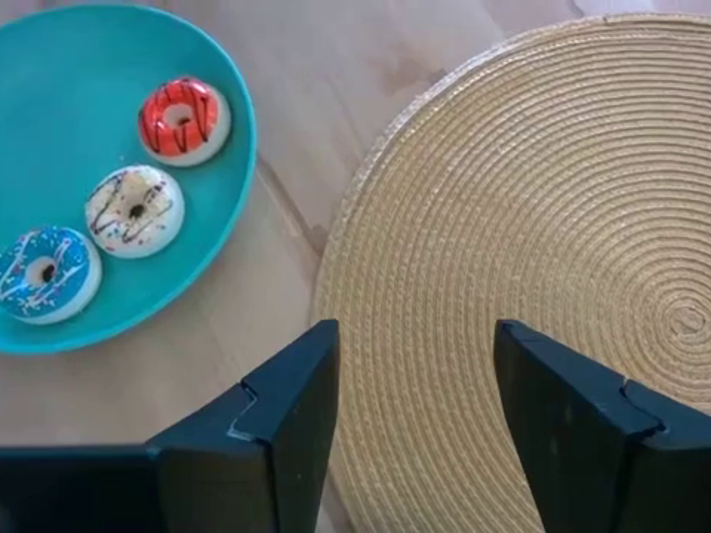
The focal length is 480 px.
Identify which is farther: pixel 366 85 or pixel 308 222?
pixel 366 85

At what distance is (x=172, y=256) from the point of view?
252 mm

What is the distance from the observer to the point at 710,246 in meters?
0.23

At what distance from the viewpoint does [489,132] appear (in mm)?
260

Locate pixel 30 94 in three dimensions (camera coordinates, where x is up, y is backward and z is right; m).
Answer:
(0.100, -0.287, -0.188)

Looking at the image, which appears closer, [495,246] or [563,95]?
[495,246]

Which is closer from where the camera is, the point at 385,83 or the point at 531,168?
the point at 531,168

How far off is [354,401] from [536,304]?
100mm

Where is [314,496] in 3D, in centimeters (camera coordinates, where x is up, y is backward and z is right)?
(-4.0, -8.4, -0.7)

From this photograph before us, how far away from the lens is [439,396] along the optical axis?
22.5 cm

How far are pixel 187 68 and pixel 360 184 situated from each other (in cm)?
12.0

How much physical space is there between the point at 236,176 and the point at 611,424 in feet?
0.73

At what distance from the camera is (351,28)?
289 mm

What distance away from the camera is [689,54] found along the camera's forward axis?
26.3cm

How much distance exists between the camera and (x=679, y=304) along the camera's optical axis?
0.739 ft

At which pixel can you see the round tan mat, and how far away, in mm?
(605, 224), 240 mm

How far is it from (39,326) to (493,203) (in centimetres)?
23.5

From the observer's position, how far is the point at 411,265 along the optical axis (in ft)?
0.80
